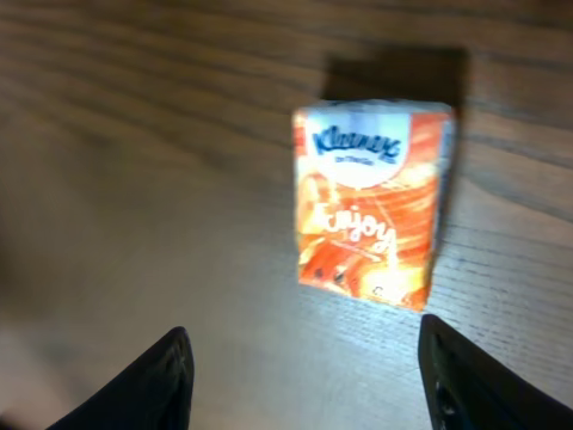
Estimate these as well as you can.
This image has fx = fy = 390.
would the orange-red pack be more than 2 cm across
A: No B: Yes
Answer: B
